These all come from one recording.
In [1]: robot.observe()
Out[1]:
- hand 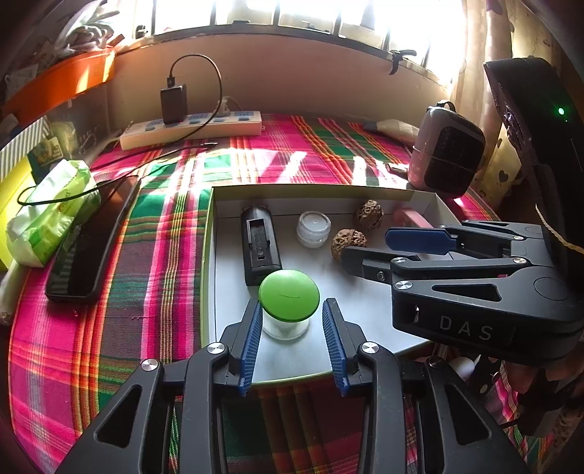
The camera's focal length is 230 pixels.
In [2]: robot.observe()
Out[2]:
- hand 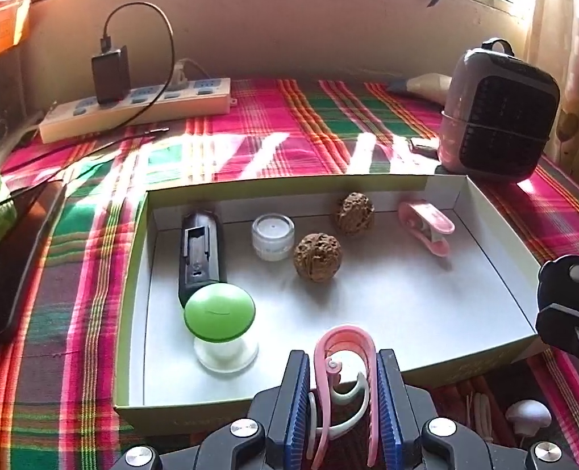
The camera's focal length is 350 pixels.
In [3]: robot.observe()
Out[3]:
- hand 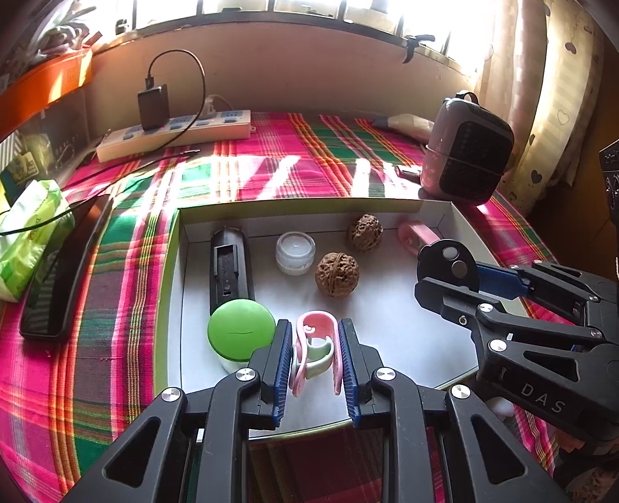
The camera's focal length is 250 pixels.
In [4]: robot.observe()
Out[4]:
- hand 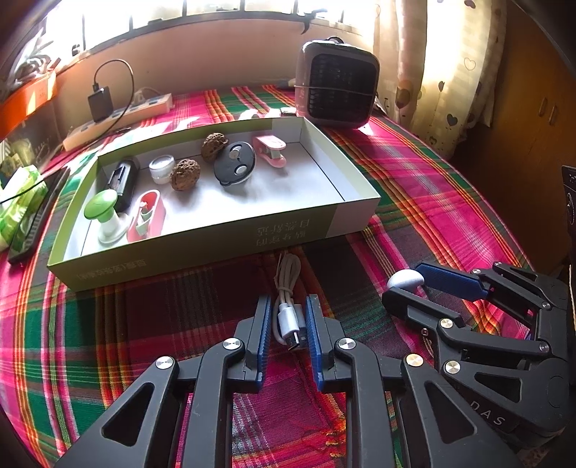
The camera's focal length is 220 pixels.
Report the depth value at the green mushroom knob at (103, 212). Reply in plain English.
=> About 0.118 meters from the camera.
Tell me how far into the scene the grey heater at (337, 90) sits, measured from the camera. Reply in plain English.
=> The camera is 0.239 meters from the grey heater at (337, 90).
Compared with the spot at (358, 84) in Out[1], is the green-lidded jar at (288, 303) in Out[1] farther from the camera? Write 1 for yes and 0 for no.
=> 0
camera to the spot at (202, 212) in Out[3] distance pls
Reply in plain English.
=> About 0.162 meters.
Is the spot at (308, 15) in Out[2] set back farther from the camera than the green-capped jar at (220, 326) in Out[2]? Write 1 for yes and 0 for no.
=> 1
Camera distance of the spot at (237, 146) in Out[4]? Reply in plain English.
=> 0.189 meters.
